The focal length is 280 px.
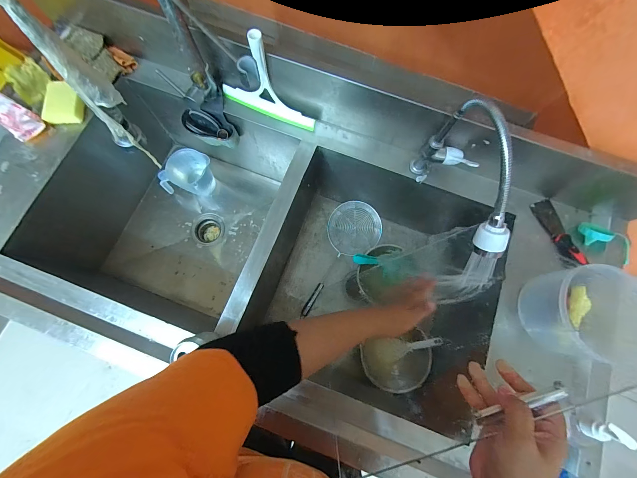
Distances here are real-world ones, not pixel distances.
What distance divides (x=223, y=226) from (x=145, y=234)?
248 mm

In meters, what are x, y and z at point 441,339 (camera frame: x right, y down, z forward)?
(0.338, 0.275, 0.761)

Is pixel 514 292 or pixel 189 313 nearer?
pixel 514 292

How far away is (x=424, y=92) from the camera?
1.58 meters

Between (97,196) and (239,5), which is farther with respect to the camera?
(239,5)

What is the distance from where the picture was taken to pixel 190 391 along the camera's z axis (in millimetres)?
249

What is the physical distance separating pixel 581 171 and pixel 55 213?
1248 millimetres

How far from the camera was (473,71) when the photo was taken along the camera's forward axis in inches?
55.55

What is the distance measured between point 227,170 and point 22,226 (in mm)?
551

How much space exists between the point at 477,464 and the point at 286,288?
0.65 m

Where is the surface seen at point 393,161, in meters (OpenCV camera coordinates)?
(0.186, -0.191, 0.683)

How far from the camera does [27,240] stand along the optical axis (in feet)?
2.13

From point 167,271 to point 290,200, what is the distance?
1.697 ft

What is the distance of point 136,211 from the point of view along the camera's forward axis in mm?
911

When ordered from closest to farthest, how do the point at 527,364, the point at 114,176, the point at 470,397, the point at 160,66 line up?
the point at 470,397, the point at 527,364, the point at 160,66, the point at 114,176

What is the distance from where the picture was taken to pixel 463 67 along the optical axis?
1443mm

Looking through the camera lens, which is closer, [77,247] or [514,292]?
[514,292]

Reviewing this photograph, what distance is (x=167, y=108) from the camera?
35.29 inches

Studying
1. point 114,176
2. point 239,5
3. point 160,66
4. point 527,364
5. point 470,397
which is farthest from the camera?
point 239,5

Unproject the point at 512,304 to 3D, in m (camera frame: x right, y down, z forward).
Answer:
(0.414, 0.140, 0.592)

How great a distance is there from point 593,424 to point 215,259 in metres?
0.92

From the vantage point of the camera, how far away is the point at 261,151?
826mm

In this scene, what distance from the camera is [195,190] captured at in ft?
3.10
